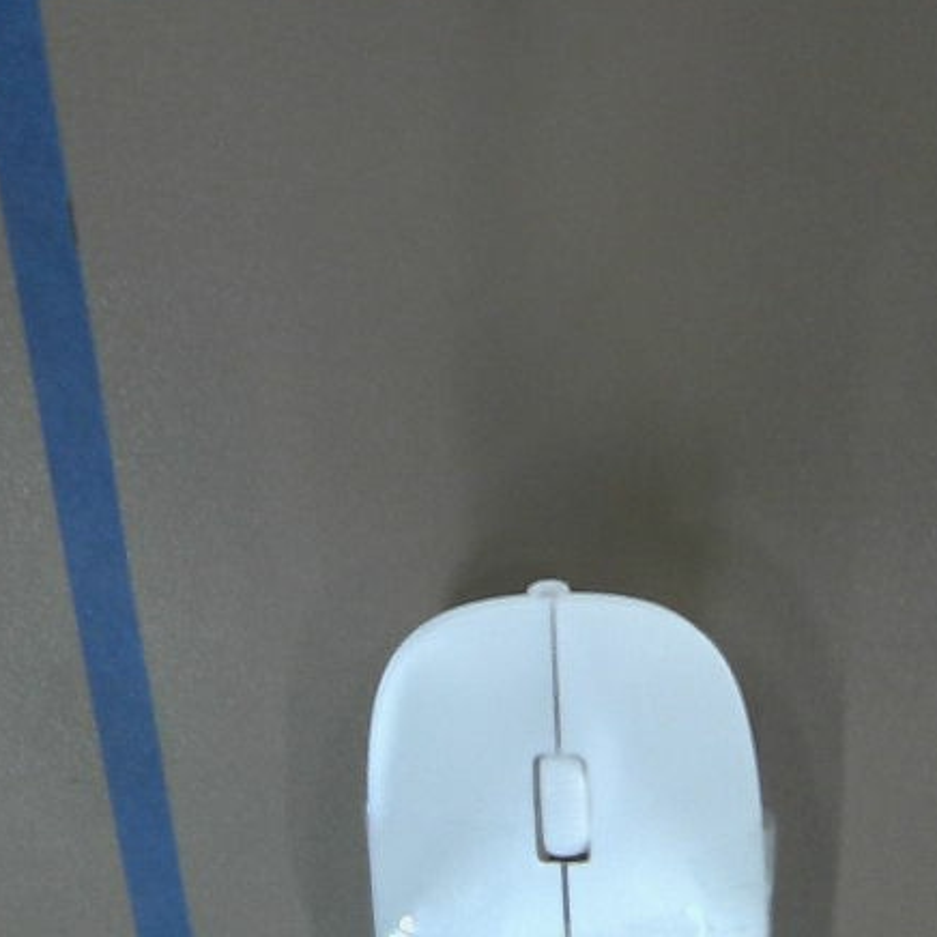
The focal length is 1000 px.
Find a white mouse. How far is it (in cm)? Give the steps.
Location: (568, 787)
Opposite edges: (370, 758), (755, 758)
Size in the image = 755 - 370 = 385 px
True size ≈ 5.4 cm
Distance = focal length * true size / size in the image = 1000 * 5.4 / 385 = 14.0 cm
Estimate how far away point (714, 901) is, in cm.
13.8
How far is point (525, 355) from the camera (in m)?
0.144
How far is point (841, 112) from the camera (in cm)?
13.3
